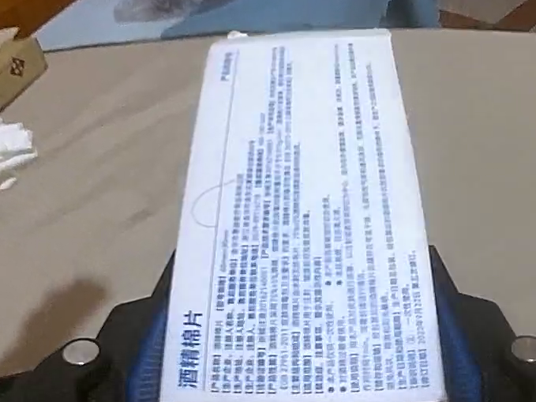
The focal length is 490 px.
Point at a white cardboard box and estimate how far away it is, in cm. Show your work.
Location: (304, 219)
Edges: (179, 235), (425, 225)
Span in pixels = sqrt((425 - 179)^2 + (235 - 225)^2) = 246 px
True span: about 5.5 cm
Depth = focal length * true span / span in pixels = 490 * 5.5 / 246 = 11.0 cm
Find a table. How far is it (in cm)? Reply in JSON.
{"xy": [67, 148], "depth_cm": 44.4}
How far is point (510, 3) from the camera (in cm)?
162.6
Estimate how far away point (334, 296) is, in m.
0.094
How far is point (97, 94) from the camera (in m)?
0.522
